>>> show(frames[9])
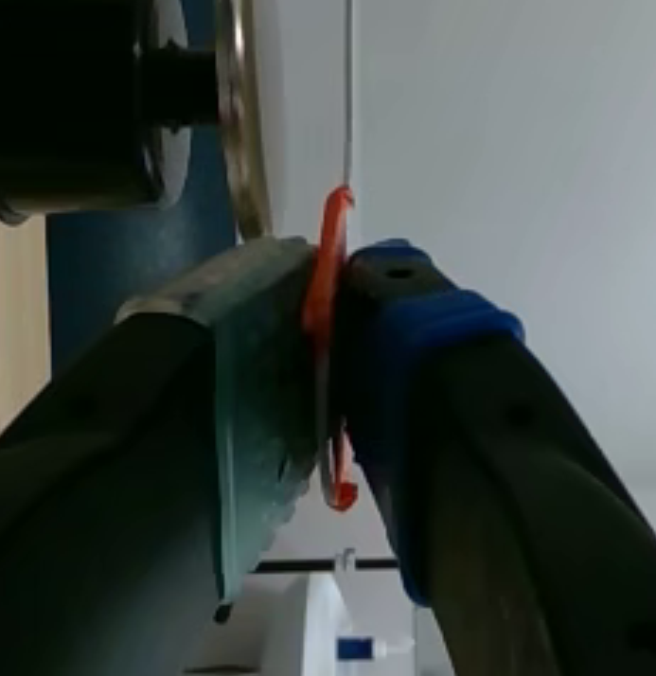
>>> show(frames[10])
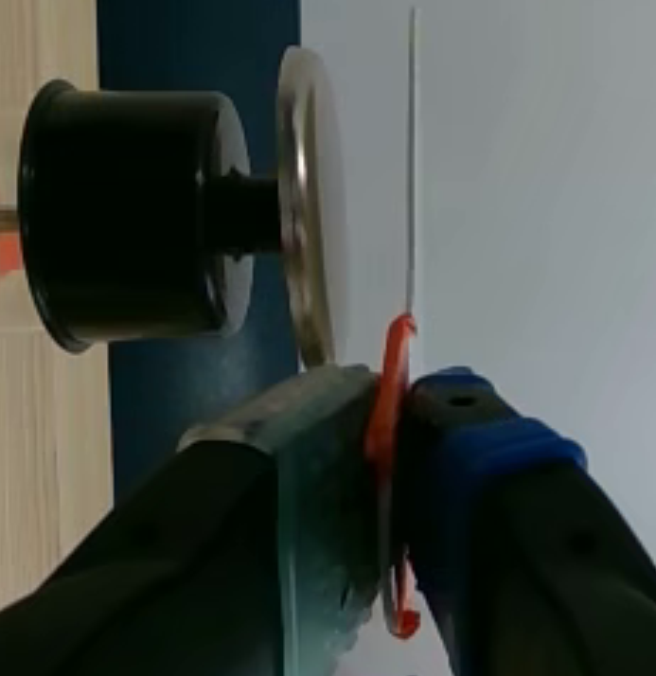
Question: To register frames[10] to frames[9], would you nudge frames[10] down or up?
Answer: Up.

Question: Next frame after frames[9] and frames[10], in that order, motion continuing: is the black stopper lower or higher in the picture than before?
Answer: Lower.

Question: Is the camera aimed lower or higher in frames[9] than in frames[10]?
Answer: Lower.

